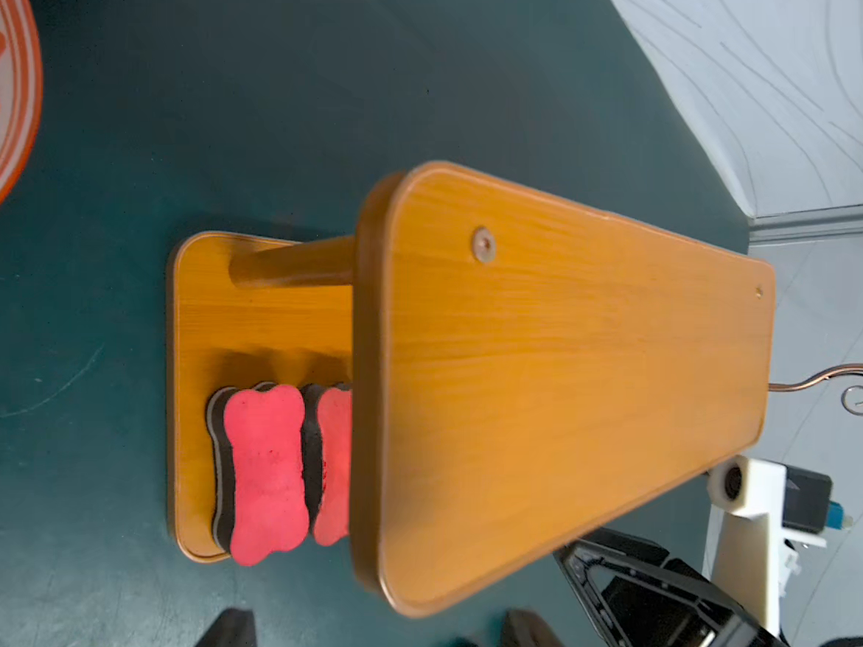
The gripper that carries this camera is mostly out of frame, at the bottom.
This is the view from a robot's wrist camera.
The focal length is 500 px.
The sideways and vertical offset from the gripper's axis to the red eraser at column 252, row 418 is 5.4 centimetres to the left and 2.7 centimetres down.
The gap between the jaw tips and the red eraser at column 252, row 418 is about 12.9 centimetres.
